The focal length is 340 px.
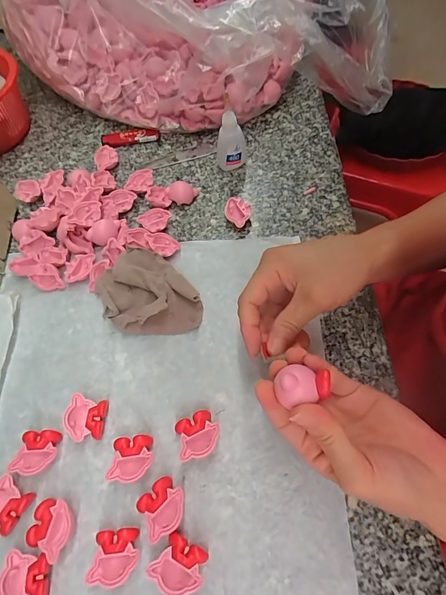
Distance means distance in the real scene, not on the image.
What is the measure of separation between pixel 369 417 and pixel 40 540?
259mm

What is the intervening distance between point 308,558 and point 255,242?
0.278 meters

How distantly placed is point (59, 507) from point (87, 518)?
0.076 feet

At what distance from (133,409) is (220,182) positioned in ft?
0.898

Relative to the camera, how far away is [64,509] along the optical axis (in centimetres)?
26.7

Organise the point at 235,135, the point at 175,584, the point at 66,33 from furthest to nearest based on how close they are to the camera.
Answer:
1. the point at 66,33
2. the point at 235,135
3. the point at 175,584

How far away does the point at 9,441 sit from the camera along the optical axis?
301 mm

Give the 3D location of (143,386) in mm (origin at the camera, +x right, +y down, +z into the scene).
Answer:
(-73, 81, 312)

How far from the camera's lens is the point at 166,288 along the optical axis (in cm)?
33.9

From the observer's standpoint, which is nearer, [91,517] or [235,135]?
[91,517]

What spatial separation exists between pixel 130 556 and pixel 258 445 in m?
0.123

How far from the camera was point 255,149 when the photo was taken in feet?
1.413

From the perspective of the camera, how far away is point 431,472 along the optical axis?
0.206 meters

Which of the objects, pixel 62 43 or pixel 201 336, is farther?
pixel 62 43

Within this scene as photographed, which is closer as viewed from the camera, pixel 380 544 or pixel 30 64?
pixel 380 544

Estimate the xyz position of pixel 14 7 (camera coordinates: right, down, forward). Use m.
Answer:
(-0.259, -0.361, 0.426)

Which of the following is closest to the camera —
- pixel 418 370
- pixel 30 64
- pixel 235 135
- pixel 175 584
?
pixel 175 584

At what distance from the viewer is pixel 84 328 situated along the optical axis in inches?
13.51

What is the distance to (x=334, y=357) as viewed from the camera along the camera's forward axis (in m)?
0.312

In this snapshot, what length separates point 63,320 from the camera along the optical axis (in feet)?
1.140

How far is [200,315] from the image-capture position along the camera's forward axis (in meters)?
0.336

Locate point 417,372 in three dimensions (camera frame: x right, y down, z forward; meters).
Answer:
(0.191, 0.074, 0.337)
